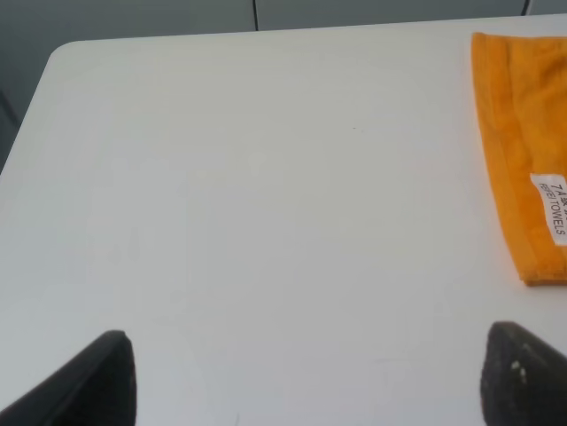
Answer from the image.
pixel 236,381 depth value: 38.3 cm
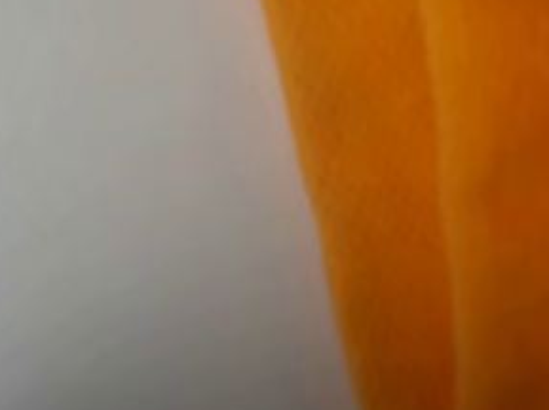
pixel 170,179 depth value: 11.4 cm
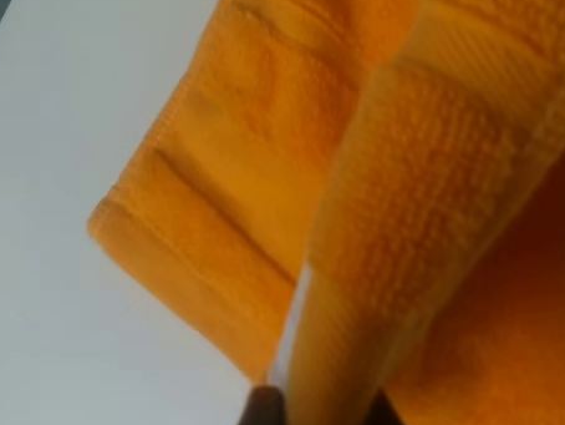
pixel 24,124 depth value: 29.1 cm
